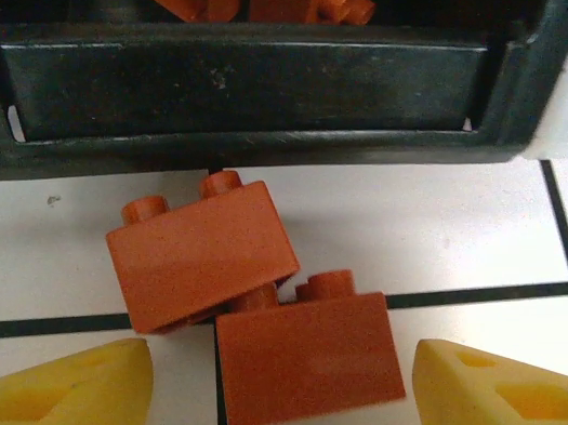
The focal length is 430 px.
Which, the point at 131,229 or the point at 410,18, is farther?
the point at 410,18

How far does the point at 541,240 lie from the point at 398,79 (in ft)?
0.241

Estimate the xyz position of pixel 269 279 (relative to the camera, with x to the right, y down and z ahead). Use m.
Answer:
(-0.003, 0.012, 0.079)

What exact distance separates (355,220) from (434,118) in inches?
1.49

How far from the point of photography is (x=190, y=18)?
120 mm

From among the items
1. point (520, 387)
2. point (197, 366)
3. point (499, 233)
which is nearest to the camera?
point (520, 387)

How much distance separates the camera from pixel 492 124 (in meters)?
0.089

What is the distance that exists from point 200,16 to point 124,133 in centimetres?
5.8

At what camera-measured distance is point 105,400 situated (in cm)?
7.1

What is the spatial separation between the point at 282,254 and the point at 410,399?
0.056m

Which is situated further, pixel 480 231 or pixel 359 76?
pixel 480 231

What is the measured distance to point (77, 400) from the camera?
0.215 ft

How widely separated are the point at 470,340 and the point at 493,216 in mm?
36

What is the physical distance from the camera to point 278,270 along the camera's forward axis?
0.079 meters

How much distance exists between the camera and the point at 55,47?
7.0 cm

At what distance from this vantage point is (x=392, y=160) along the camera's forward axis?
0.093 meters

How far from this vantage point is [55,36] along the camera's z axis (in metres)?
0.070

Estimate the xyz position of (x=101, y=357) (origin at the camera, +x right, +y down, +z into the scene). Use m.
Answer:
(-0.035, 0.028, 0.081)

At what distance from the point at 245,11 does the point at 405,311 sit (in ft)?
0.311

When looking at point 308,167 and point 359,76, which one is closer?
point 359,76

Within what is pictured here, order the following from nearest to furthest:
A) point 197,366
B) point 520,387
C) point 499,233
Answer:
1. point 520,387
2. point 197,366
3. point 499,233

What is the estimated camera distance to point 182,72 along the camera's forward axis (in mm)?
77

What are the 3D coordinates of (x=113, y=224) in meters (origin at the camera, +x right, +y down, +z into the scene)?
(-0.044, 0.003, 0.108)
